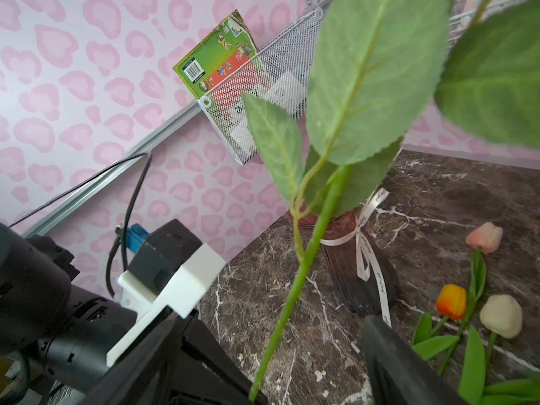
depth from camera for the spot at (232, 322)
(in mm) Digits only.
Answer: 536
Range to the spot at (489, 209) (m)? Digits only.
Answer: 0.404
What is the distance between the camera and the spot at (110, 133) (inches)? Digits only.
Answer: 21.9
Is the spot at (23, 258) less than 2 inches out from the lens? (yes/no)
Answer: No
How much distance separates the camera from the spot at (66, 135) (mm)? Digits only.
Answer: 526
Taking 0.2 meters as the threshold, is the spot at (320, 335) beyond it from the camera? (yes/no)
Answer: Yes
